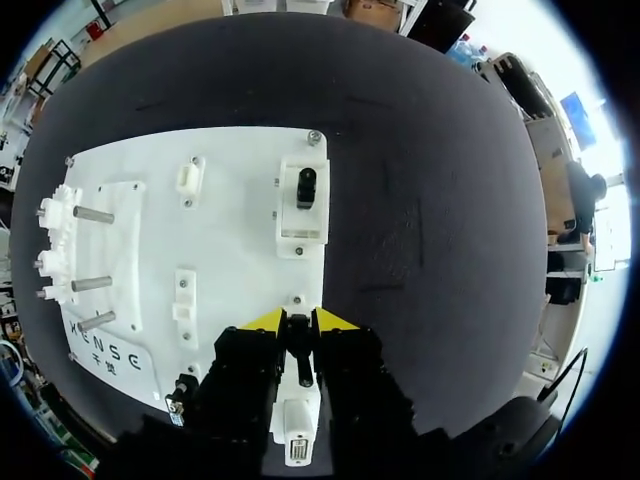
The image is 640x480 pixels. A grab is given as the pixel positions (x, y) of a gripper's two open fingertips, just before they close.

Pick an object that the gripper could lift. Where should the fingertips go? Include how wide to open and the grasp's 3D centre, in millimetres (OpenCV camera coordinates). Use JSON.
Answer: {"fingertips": [[172, 179], [212, 182]], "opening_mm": 34, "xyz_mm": [-81, -37, 128]}

